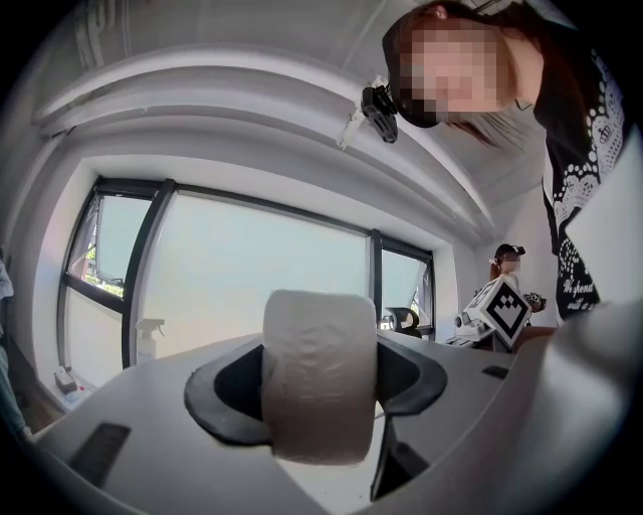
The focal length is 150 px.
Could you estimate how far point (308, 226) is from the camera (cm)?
Its depth is about 110.4 centimetres.
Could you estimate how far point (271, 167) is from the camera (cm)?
Its depth is about 71.6 centimetres.
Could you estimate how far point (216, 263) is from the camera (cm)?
Its depth is about 82.1 centimetres.
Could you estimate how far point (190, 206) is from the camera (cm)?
Its depth is about 81.6 centimetres.
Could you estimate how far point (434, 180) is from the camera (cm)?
Its depth is about 83.8 centimetres.
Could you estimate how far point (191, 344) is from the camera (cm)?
Its depth is about 65.2 centimetres.
